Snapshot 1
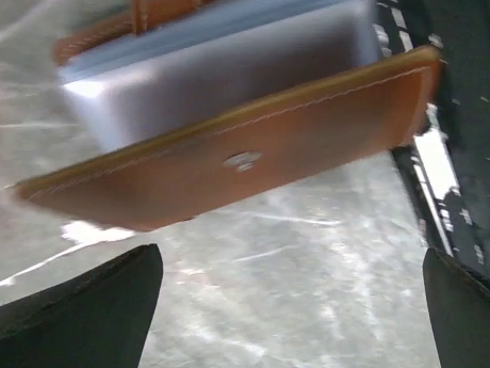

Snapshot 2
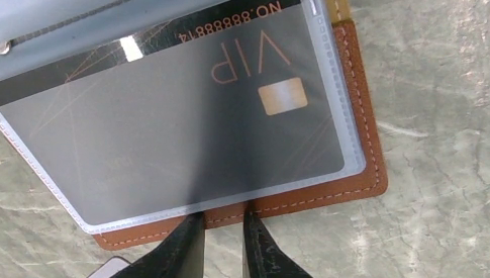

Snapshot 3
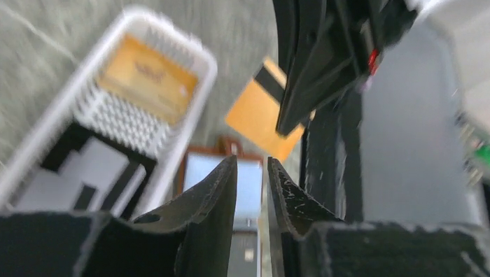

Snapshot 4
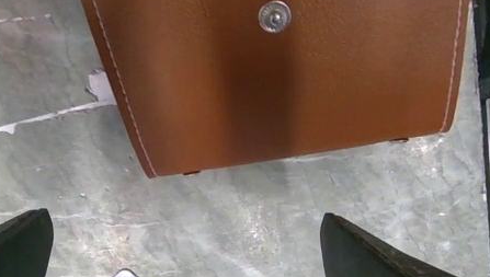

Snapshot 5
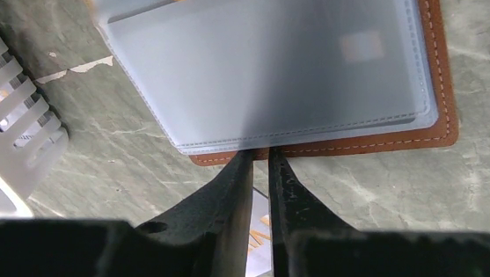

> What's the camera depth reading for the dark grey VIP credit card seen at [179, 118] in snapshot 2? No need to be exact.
12 cm
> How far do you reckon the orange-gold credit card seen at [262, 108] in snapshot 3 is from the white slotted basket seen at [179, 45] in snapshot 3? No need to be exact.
15 cm
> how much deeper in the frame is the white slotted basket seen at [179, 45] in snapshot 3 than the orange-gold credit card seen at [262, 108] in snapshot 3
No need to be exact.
10 cm
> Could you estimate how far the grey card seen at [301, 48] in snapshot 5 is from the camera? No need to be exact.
10 cm
